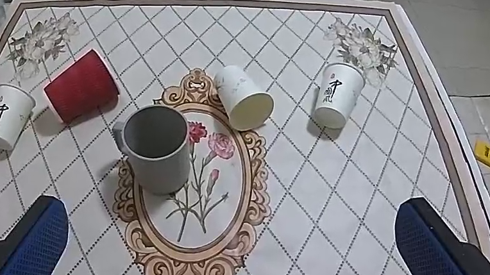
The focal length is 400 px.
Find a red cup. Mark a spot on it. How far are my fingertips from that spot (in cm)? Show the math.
Where the fingertips would meet: pixel (234, 195), depth ≈ 12.9 cm
Red cup: pixel (85, 86), depth ≈ 57.9 cm
Ahead = object depth - fingertip depth = 57.9 - 12.9 = 45.0 cm
Right of the fingertips ≈ -22.4 cm
Down from the fingertips ≈ -3.6 cm
Total distance = √(ahead² + right² + down²) = √(45.0² + (-22.4)² + (-3.6)²) = 50.4 cm
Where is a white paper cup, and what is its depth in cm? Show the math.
Pixel: (342, 81)
Edges: (322, 127), (349, 64)
Apparent size = √((349 - 322)² + (127 - 64)²) = 69 px
True size ≈ 11.0 cm
Distance = focal length × true size / apparent size = 400 × 11.0 / 69 = 63.8 cm
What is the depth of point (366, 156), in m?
0.59
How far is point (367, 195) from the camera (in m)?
0.54
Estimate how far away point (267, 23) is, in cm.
79.6
